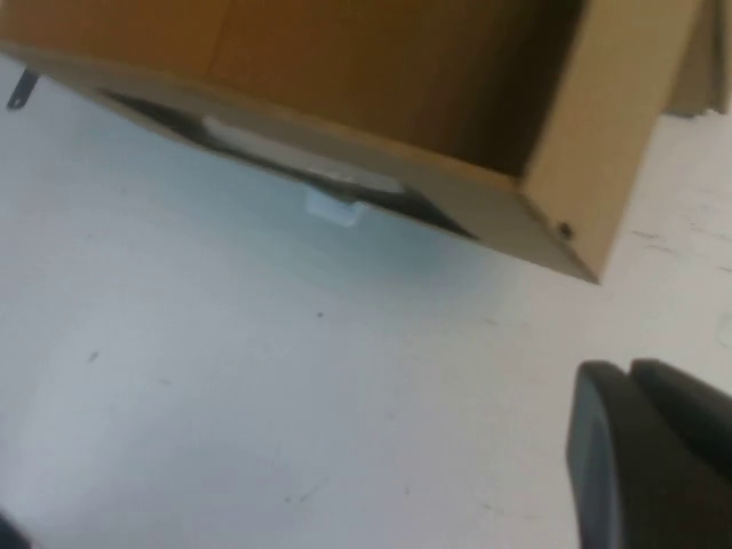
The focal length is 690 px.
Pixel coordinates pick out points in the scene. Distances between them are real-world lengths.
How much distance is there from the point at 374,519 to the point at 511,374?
0.396ft

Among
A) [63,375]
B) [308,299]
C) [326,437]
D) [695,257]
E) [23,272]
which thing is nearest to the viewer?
[695,257]

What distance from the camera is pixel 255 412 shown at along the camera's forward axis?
479 mm

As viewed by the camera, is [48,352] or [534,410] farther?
[48,352]

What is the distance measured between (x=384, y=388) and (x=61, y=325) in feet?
0.99

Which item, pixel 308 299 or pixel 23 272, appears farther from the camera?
pixel 23 272

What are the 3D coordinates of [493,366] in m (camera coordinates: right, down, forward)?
(0.084, 0.052, 0.427)

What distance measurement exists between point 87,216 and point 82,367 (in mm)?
149

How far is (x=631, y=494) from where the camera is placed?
7.9cm

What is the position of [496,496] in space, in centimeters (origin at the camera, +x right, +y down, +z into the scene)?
(8.0, 12.3, 39.6)

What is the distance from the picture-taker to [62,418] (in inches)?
21.45

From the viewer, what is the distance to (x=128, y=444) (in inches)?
20.06

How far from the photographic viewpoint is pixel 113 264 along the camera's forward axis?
59.1 centimetres

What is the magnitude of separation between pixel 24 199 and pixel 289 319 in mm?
343

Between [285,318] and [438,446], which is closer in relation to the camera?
[438,446]

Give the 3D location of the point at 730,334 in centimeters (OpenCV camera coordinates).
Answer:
(20.5, 2.9, 38.3)

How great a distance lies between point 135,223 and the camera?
602mm

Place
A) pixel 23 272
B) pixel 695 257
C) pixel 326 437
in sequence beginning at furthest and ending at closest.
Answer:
pixel 23 272, pixel 326 437, pixel 695 257

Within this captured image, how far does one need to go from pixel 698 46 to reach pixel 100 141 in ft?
1.70

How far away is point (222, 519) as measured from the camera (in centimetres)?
45.6

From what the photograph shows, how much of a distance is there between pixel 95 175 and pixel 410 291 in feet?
1.14

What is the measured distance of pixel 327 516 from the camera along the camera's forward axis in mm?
429

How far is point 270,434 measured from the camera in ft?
1.53
